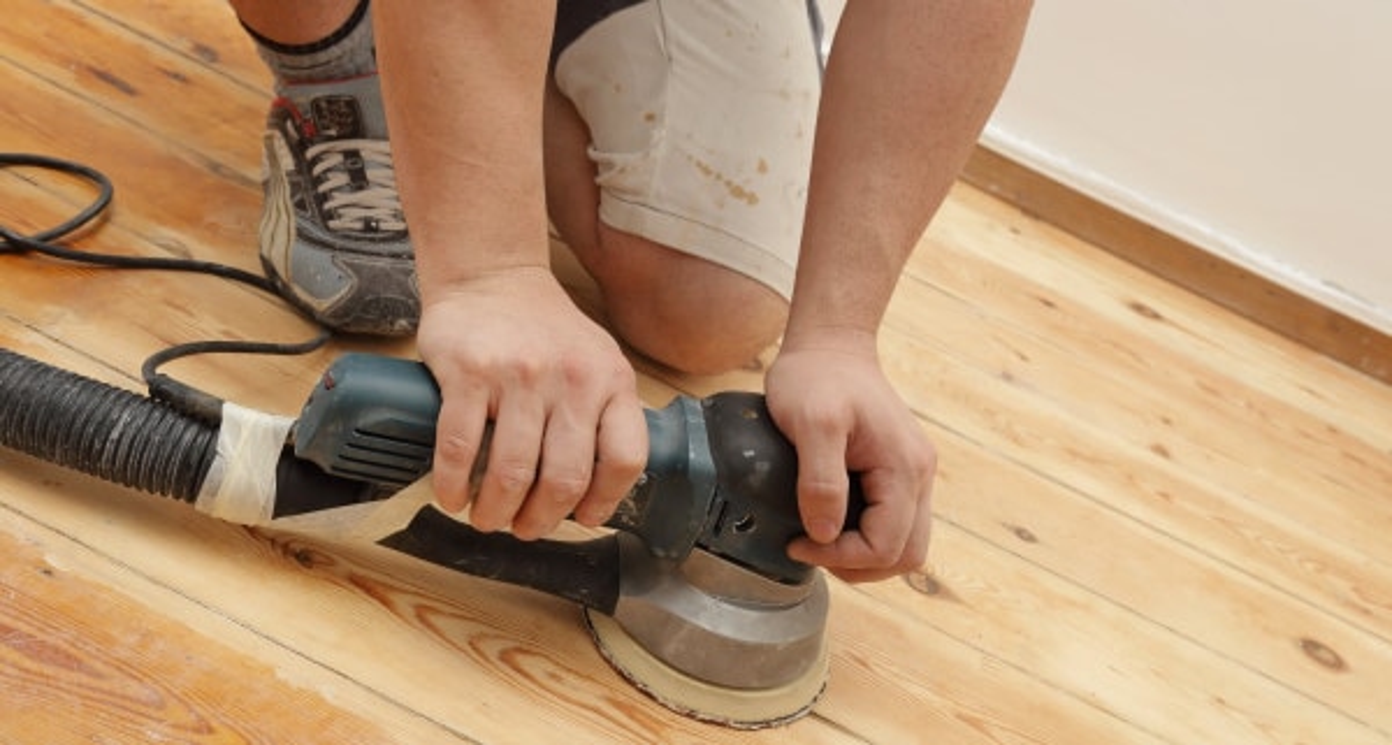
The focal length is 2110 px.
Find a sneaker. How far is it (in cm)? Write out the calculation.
Location: (337, 210)
Edge pixels: (312, 84), (363, 333)
Size in the image = sqrt((363 - 312)**2 + (333 - 84)**2) = 254 px
Real size ~ 18.1 cm
Depth = focal length * real size / size in the image = 2110 * 18.1 / 254 = 150.4 cm
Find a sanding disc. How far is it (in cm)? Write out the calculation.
Location: (701, 690)
Edge pixels: (599, 651), (808, 711)
Size in the image = sqrt((808 - 599)**2 + (711 - 651)**2) = 217 px
Real size ~ 13.0 cm
Depth = focal length * real size / size in the image = 2110 * 13.0 / 217 = 126.4 cm
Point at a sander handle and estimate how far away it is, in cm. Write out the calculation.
Location: (667, 507)
Edge pixels: (300, 418), (861, 511)
Size in the image = sqrt((861 - 300)**2 + (511 - 418)**2) = 569 px
Real size ~ 32.3 cm
Depth = focal length * real size / size in the image = 2110 * 32.3 / 569 = 119.8 cm
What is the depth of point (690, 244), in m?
1.57
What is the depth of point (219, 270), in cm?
150.3
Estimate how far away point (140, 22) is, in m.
1.87
